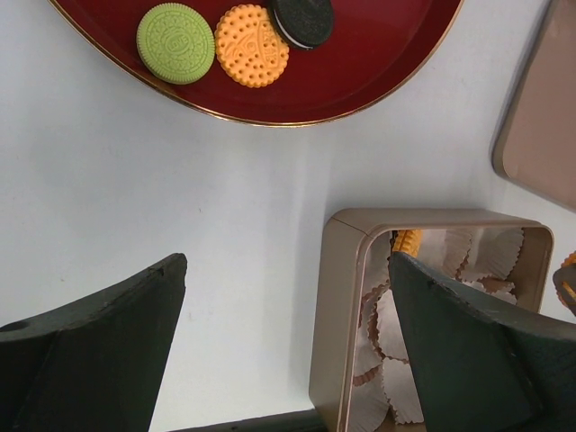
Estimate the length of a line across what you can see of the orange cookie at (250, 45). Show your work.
True size ~ 4.0 cm
Edge pixels: (221, 64), (274, 31)
Size in pixels = sqrt((274 - 221)**2 + (64 - 31)**2) = 62 px
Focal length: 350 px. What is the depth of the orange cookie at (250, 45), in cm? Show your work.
Distance from the camera = focal length * true size / size in pixels = 350 * 4.0 / 62 = 22.6 cm
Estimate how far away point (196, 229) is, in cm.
24.3
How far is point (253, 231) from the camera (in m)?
0.257
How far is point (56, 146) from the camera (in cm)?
20.5
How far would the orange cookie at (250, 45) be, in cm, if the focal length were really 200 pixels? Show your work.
Distance from the camera = focal length * true size / size in pixels = 200 * 4.0 / 62 = 12.9 cm
